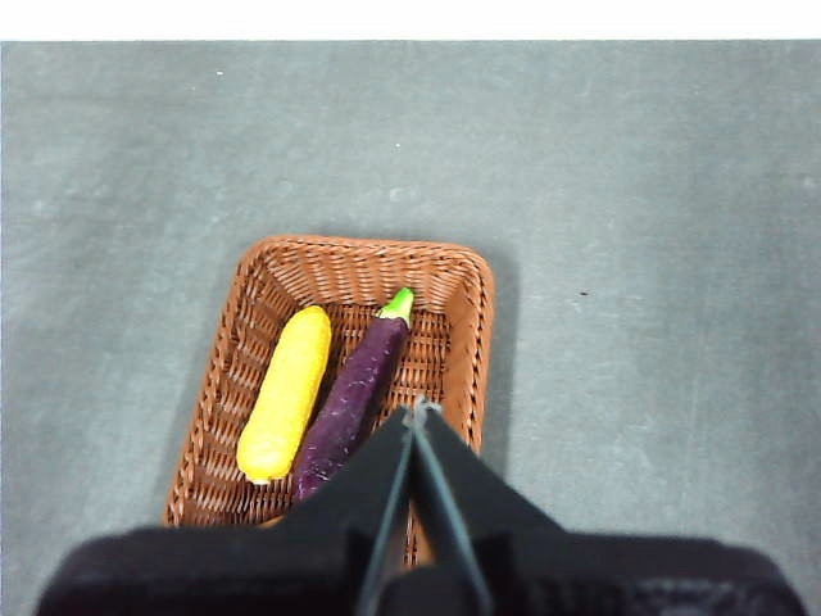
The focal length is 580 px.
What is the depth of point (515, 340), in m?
0.465
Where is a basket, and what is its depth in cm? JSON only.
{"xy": [289, 272], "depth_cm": 46.5}
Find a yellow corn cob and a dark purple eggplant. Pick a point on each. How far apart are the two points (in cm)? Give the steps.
Yellow corn cob: at (275, 429), depth ≈ 39.7 cm
Dark purple eggplant: at (361, 385), depth ≈ 41.1 cm
Difference across the image ≈ 6.4 cm
Depth difference = 41.1 − 39.7 = 1.4 cm
Distance = √(difference across the image² + depth difference²) = √(6.4² + 1.4²) = 6.6 cm
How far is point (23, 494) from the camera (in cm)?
44.3
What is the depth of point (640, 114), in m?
0.550
